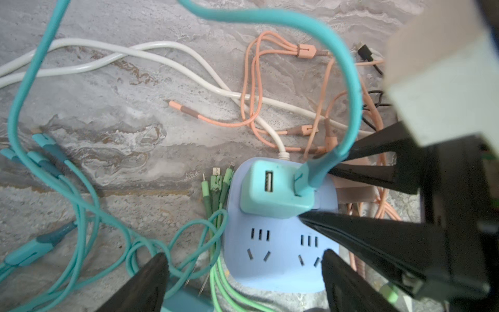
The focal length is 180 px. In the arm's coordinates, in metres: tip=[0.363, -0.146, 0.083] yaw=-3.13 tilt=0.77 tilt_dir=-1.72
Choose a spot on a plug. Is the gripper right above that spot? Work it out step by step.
Plug: pixel (269, 198)
Going straight down, the gripper lands at: (235, 247)
Error right in the image ~ 0.014 m
Error up in the image ~ 0.031 m
Image right, in the arm's axes = (cos(yaw), sin(yaw)) = (cos(-3.13), sin(-3.13)) = (-1.000, -0.012)
Image up, in the arm's axes = (-sin(yaw), cos(yaw)) = (0.012, -1.000)
Move = error right * image right + error up * image up = 0.014 * (-1.000, -0.012) + 0.031 * (0.012, -1.000) = (-0.014, -0.031) m
New position = tip + move = (0.363, -0.146) + (-0.014, -0.031) = (0.349, -0.177) m
Distance to move = sqrt((-0.014)**2 + (-0.031)**2) = 0.034 m
Lined up (within 0.02 m)? 0.034 >= 0.02, so no
